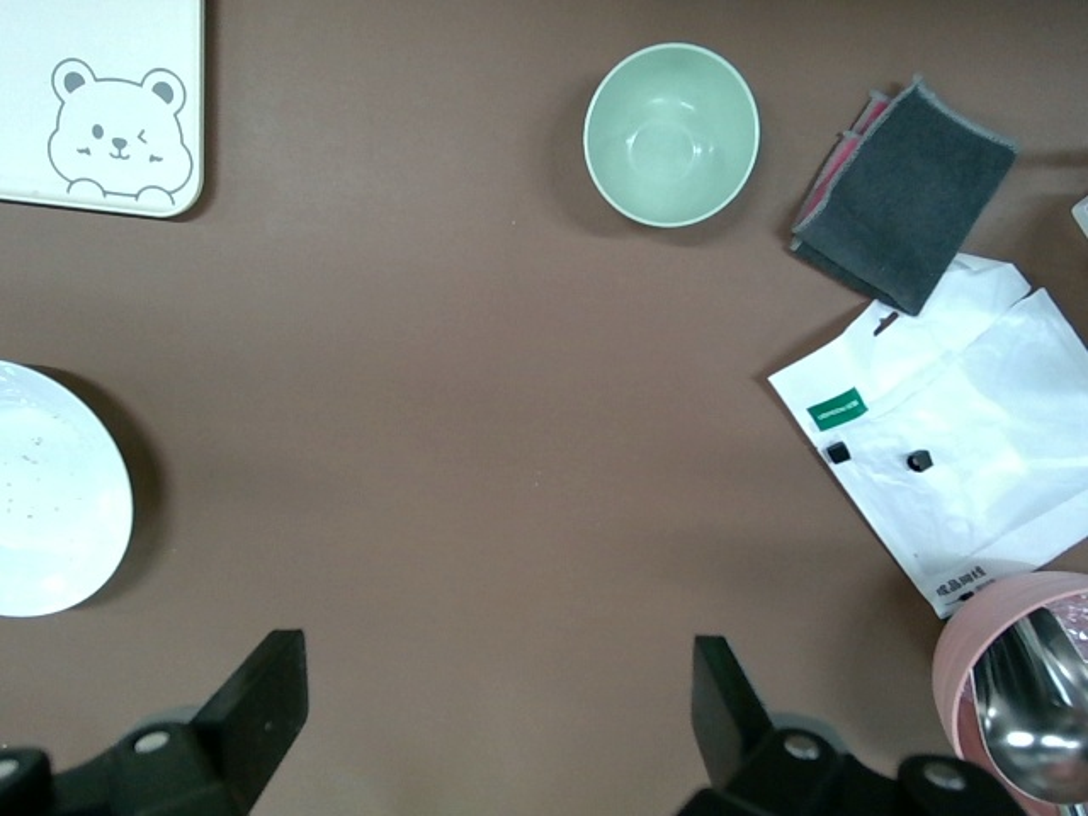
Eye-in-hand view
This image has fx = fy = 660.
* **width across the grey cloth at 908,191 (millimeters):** 121
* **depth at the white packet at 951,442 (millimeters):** 535
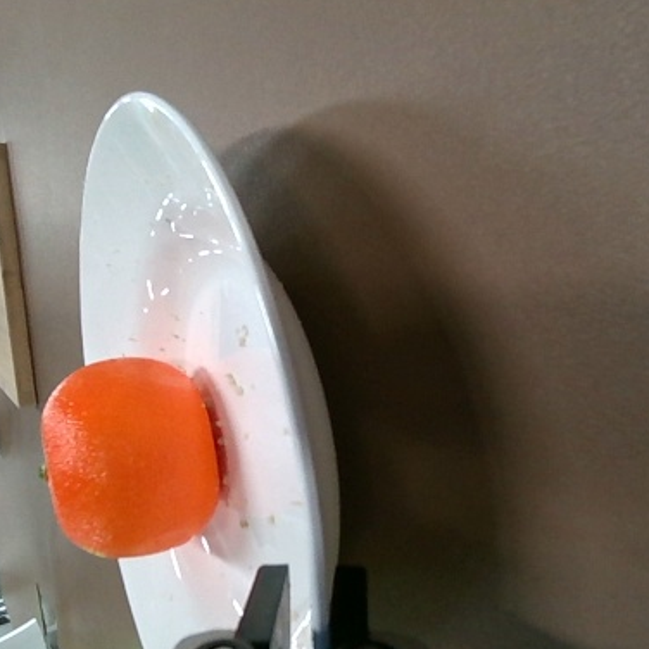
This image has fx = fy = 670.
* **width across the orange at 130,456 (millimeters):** 59
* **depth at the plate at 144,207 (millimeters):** 231
